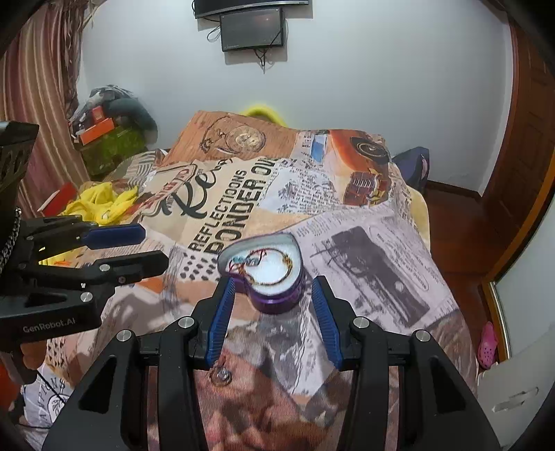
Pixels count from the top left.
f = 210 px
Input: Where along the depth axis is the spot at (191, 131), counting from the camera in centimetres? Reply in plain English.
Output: The distance from the camera to the spot at (191, 131) comes out to 66 centimetres.
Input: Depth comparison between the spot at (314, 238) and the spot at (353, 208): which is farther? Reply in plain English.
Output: From the camera's viewpoint, the farther of the spot at (314, 238) and the spot at (353, 208) is the spot at (353, 208).
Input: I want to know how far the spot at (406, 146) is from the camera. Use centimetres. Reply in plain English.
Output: By my estimate, the spot at (406, 146) is 127 centimetres from the camera.
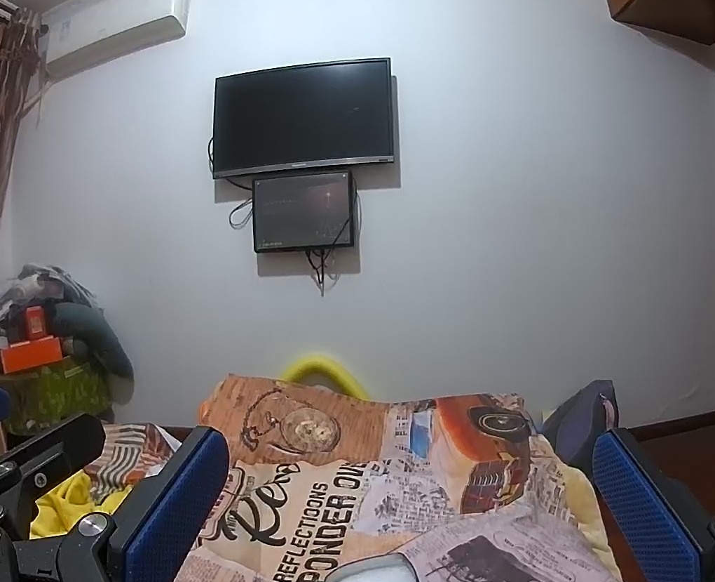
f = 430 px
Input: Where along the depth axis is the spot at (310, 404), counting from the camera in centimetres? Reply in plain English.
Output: The distance from the camera to the spot at (310, 404) comes out to 99 centimetres.
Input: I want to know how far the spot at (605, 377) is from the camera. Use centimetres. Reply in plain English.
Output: By my estimate, the spot at (605, 377) is 164 centimetres from the camera.
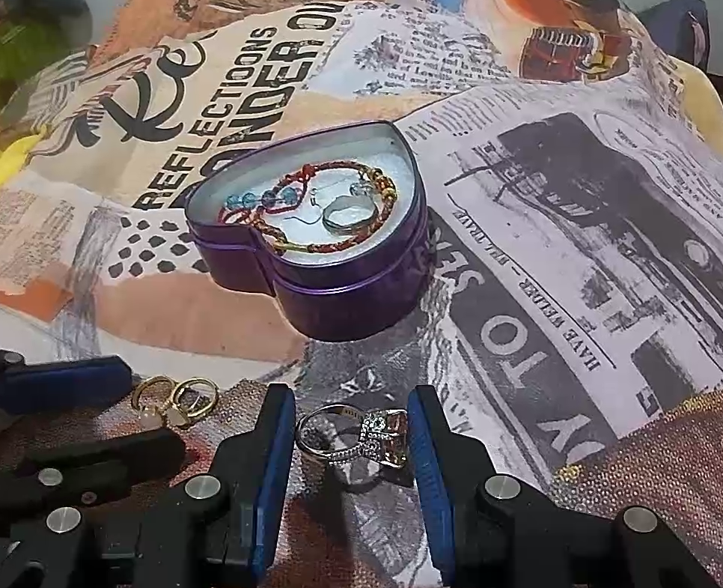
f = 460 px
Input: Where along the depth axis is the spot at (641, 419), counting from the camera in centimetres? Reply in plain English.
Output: The distance from the camera to the spot at (641, 419) comes out to 12 centimetres.
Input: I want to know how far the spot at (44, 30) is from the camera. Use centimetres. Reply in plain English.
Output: By my estimate, the spot at (44, 30) is 120 centimetres from the camera.
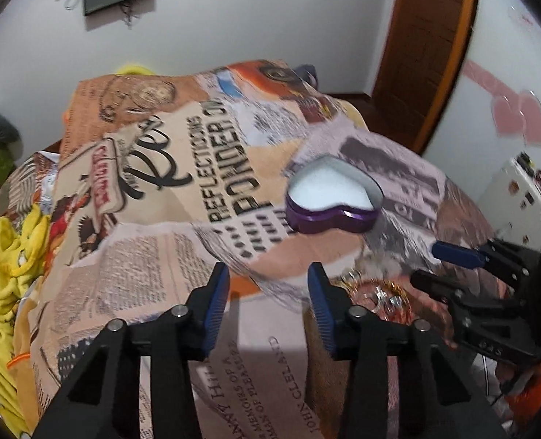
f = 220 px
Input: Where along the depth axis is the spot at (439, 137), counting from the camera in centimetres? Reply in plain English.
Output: The distance from the camera to the spot at (439, 137) comes out to 92 centimetres.
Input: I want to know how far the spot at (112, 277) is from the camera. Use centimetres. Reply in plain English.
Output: By my estimate, the spot at (112, 277) is 14 centimetres from the camera.
